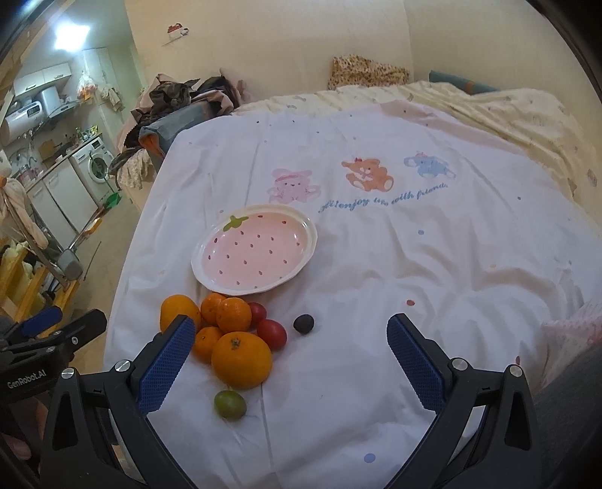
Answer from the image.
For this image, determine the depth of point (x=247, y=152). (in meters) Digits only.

0.621

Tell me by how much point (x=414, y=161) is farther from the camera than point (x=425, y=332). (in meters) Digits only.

0.257

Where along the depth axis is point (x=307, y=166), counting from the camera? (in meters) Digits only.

0.532

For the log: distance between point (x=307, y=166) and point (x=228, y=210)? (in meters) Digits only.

0.220

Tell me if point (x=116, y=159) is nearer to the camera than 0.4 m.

no

